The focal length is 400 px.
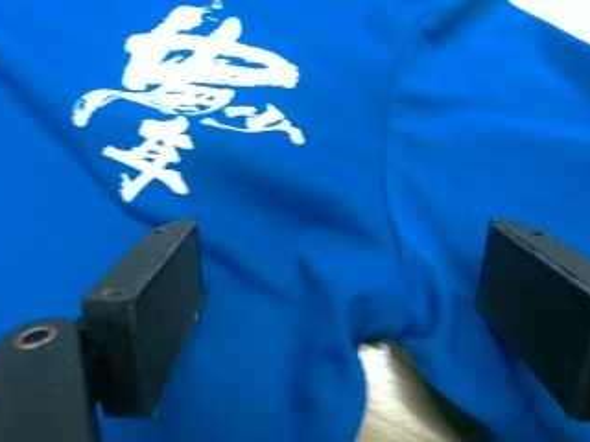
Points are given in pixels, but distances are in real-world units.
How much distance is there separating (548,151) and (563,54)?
45 millimetres

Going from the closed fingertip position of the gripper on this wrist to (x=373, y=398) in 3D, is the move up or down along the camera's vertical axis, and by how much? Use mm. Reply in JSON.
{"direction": "down", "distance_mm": 34}

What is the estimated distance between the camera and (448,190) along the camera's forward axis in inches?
4.06

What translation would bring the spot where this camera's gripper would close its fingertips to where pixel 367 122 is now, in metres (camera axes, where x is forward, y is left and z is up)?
(0.005, -0.010, 0.035)

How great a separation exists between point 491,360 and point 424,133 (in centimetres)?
6.3

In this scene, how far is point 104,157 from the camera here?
0.362ft

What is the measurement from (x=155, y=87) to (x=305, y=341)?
0.093 metres

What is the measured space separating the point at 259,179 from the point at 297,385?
50 millimetres

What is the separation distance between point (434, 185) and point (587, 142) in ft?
0.152

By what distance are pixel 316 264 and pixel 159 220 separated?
0.134 ft

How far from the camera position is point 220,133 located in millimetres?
112

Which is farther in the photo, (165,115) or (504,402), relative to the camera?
(165,115)

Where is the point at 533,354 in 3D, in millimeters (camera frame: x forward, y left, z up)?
(74, -45, -25)

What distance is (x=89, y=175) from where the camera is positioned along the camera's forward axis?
0.362 feet

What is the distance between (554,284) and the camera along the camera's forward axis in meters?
0.069

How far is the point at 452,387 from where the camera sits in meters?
0.083

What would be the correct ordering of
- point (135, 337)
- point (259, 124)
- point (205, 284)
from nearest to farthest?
point (135, 337)
point (205, 284)
point (259, 124)

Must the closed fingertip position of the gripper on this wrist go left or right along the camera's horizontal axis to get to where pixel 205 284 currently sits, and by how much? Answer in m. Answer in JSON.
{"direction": "left", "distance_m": 0.033}

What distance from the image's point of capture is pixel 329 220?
0.099 meters

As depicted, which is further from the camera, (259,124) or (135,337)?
(259,124)

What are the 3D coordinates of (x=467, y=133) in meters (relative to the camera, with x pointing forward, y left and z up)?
(0.113, -0.049, 0.025)

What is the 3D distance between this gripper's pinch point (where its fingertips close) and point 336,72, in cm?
5.8

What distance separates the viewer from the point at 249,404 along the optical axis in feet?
0.269

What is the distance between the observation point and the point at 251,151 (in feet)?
0.345

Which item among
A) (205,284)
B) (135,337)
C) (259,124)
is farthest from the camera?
(259,124)

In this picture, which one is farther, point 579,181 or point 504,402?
point 579,181

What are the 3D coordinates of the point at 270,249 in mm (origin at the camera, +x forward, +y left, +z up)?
(97, 6, -7)
